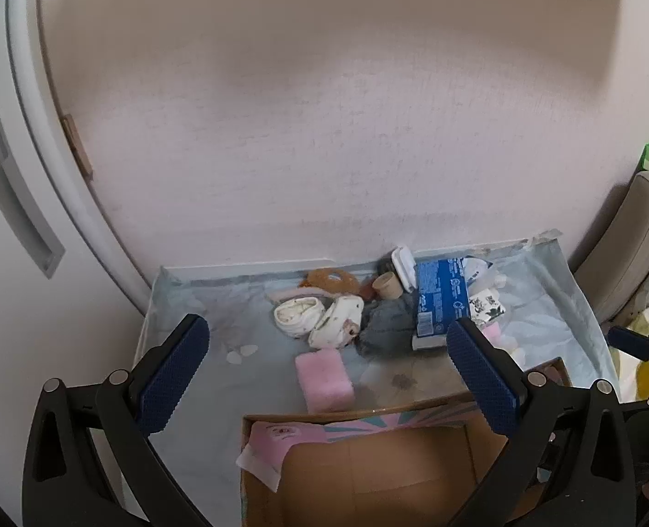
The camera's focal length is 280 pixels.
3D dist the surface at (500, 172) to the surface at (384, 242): 20.2 cm
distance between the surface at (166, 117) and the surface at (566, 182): 60.2 cm
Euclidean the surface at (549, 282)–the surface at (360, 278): 33.6 cm
